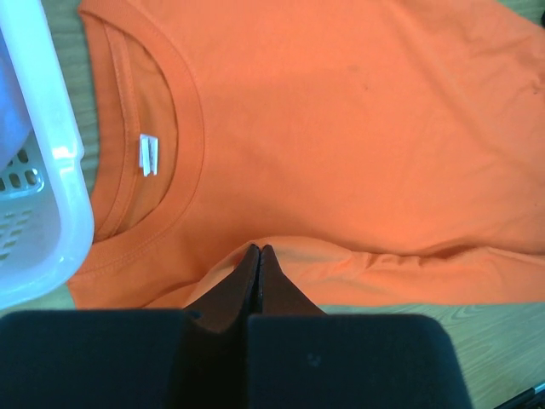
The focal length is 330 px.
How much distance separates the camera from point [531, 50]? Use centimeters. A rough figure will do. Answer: 38 centimeters from the camera.
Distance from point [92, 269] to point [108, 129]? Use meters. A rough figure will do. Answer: My estimate is 0.11 meters.
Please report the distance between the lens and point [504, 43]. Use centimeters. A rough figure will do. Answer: It's about 37 centimeters away.
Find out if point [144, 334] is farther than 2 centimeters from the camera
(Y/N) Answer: Y
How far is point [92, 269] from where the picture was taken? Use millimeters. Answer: 259 millimeters or so.
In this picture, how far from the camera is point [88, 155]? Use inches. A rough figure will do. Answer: 10 inches, roughly.
